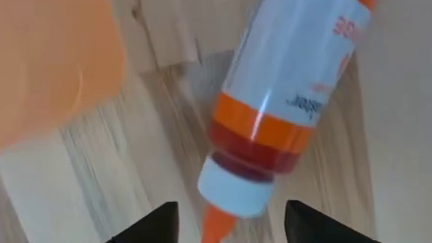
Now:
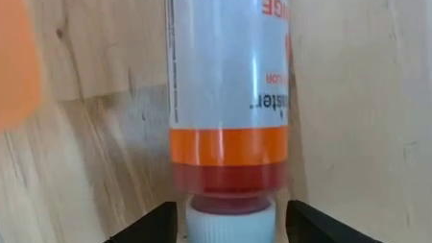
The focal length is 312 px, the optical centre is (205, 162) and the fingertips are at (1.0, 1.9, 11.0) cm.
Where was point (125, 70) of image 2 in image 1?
[193, 40]
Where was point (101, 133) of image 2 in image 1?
[176, 99]
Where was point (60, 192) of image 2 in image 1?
[145, 151]
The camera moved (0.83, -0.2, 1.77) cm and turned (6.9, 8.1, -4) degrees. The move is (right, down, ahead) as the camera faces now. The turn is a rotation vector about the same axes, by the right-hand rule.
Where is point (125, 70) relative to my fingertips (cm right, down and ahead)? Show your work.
Same point in image 1: (193, 40)
Lens distortion: small
With the camera's turn undone = (193, 40) rotated by (-6.9, -8.1, 4) degrees = (157, 78)
Parallax in x = 157 − 125 = 32 px
Pixels from centre = 157 − 205 = -48 px
Depth = (focal length × move right − pixels from centre × move ahead) ÷ parallax = (312 × 0.83 − (-48) × 1.77) ÷ 32 = (258.96 − (-84.96)) ÷ 32 = 343.92 ÷ 32 = 10.7 cm
Right of the camera = (x − centre x) × depth ÷ focal length = (125 − 205) × 10.7 ÷ 312 = -2.7 cm
Down from the camera = (y − centre y) × depth ÷ focal length = (70 − 162) × 10.7 ÷ 312 = -3.2 cm
From the fingertips = (right, down, depth) − fingertips = (-2.7, -3.2, 10.7) − (1.0, 1.9, 11.0) = (-3.7, -5.1, -0.3) cm
Between the fingers? no
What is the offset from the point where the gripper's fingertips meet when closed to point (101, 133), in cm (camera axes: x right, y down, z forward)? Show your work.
Same point in image 1: (176, 99)
Lens distortion: small
With the camera's turn undone = (176, 99) rotated by (-6.9, -8.1, 4) degrees = (135, 133)
Parallax in x = 135 − 101 = 34 px
Pixels from centre = 135 − 205 = -70 px
Depth = (focal length × move right − pixels from centre × move ahead) ÷ parallax = (312 × 0.83 − (-70) × 1.77) ÷ 34 = (258.96 − (-123.9)) ÷ 34 = 382.86 ÷ 34 = 11.3 cm
Right of the camera = (x − centre x) × depth ÷ focal length = (101 − 205) × 11.3 ÷ 312 = -3.8 cm
Down from the camera = (y − centre y) × depth ÷ focal length = (133 − 162) × 11.3 ÷ 312 = -1.1 cm
From the fingertips = (right, down, depth) − fingertips = (-3.8, -1.1, 11.3) − (1.0, 1.9, 11.0) = (-4.8, -3.0, 0.3) cm
Between the fingers? no
